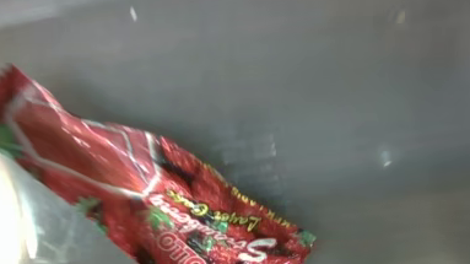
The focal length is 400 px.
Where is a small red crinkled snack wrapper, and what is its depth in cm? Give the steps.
Pixel: (219, 248)
Edges: (101, 229), (162, 137)
Size in pixels = √((162 - 101)² + (229 - 137)²) = 110 px
Real size ≈ 4.2 cm
Distance from the camera = focal length · real size / size in pixels = 400 · 4.2 / 110 = 15.3 cm
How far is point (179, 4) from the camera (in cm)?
16.1
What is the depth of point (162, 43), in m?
0.162
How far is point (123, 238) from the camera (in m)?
0.152
